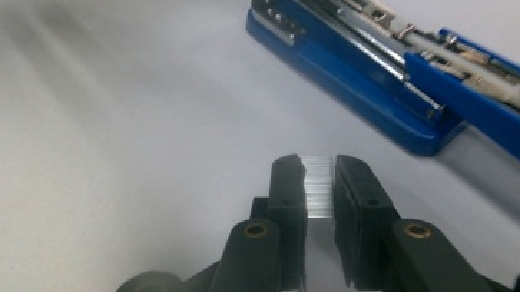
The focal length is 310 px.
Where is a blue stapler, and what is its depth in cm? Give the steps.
Position in the image: (421, 80)
Edges: (401, 145), (456, 35)
Size in pixels = √((456 - 401)² + (145 - 35)²) = 123 px
Actual size ≈ 4.9 cm
Depth = focal length · actual size / size in pixels = 310 · 4.9 / 123 = 12.3 cm
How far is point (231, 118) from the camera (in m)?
0.151
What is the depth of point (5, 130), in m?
0.154
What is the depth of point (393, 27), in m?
0.132
